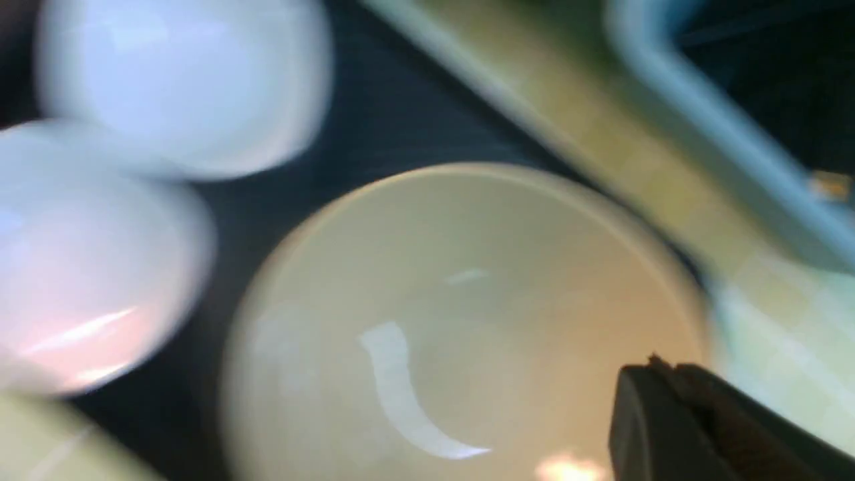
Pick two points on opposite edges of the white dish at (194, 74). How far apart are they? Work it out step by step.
True size ≈ 16.1 cm
Opposite edges: (39, 89), (331, 89)
Size in the image = 331 - 39 = 292 px
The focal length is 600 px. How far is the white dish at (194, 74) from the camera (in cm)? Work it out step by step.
Depth = focal length · true size / size in the image = 600 · 16.1 / 292 = 33.1 cm
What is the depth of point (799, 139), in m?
0.38
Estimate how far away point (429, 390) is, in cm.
34.3
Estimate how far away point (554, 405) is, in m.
0.33
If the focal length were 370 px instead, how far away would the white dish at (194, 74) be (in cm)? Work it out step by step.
Depth = focal length · true size / size in the image = 370 · 16.1 / 292 = 20.4 cm
